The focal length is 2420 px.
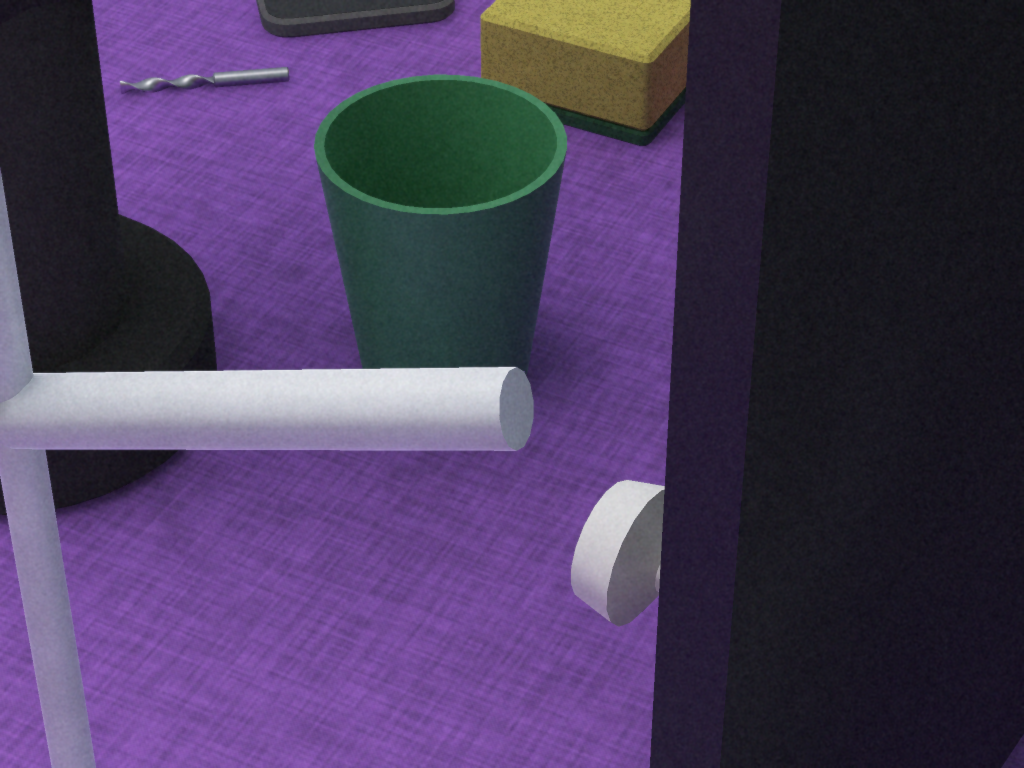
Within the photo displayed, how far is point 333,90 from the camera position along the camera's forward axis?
891 millimetres

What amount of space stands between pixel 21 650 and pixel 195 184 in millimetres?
229

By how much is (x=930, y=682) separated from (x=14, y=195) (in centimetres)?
29.1

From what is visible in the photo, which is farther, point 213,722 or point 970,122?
point 213,722

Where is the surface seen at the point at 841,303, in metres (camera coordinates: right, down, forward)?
(0.054, -0.013, 0.394)

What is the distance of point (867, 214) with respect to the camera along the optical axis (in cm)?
38.9

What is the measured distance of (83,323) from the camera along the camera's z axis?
2.317ft

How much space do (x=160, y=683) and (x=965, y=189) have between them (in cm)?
31.1

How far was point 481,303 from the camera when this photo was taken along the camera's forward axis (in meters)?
0.712

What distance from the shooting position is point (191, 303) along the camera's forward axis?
73.2 cm

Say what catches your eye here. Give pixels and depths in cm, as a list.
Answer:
- cup [442, 257]: 69.5 cm

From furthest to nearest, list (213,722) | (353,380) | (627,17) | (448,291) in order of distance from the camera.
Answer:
(627,17) → (448,291) → (213,722) → (353,380)

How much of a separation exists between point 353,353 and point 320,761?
0.567 feet

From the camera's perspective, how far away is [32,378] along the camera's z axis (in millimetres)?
414

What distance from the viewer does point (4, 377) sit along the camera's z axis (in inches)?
16.12

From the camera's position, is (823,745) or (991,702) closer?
(823,745)

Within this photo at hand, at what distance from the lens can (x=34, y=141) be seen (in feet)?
2.168

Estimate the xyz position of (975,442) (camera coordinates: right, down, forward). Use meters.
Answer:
(0.095, 0.012, 0.494)
